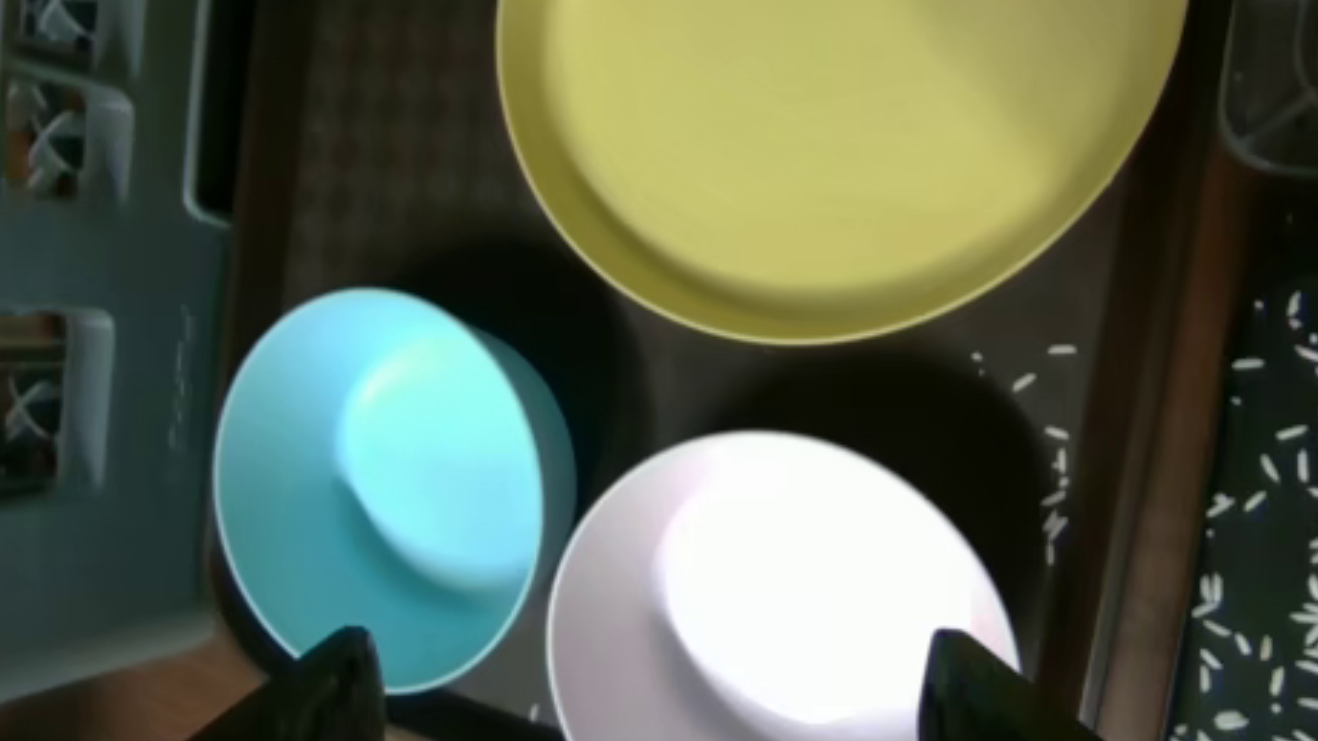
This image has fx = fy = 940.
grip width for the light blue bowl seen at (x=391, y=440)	4.5 inches
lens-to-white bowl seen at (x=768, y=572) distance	10.7 inches
